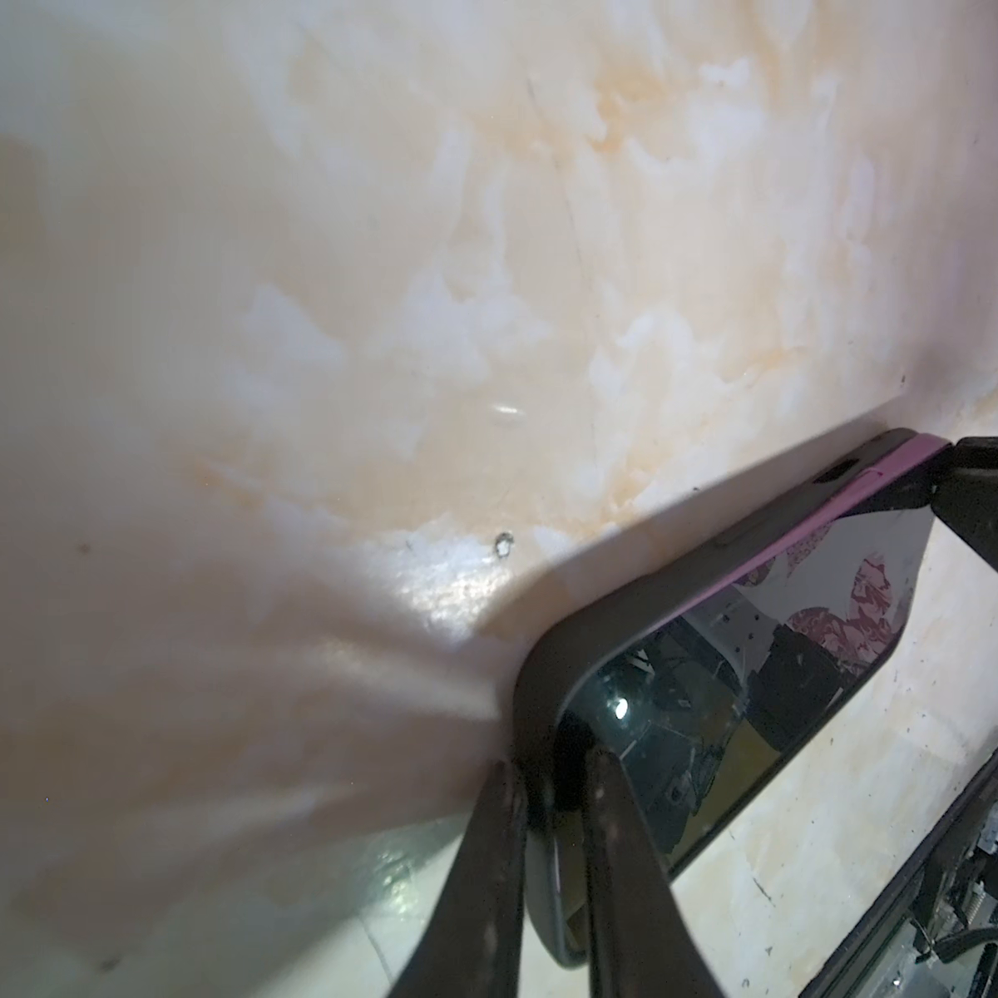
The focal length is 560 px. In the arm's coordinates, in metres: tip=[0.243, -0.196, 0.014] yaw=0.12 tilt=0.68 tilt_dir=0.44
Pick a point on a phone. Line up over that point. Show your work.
Phone: at (715, 659)
Where the gripper would land: (545, 799)
Offset right in the picture ~ 0.039 m
Offset up in the picture ~ 0.012 m
Picture right, in the arm's axes = (cos(yaw), sin(yaw)) = (cos(0.12), sin(0.12)) = (0.993, 0.120)
Picture up, in the arm's axes = (-sin(yaw), cos(yaw)) = (-0.120, 0.993)
Move = offset right * picture right + offset up * picture up = 0.039 * (0.993, 0.120) + 0.012 * (-0.120, 0.993) = (0.037, 0.017) m
New position = tip + move = (0.243, -0.196) + (0.037, 0.017) = (0.280, -0.179) m
Distance to move = sqrt(0.037**2 + 0.017**2) = 0.041 m
Lined up before moving (within 0.02 m)? 0.041 >= 0.02, so no
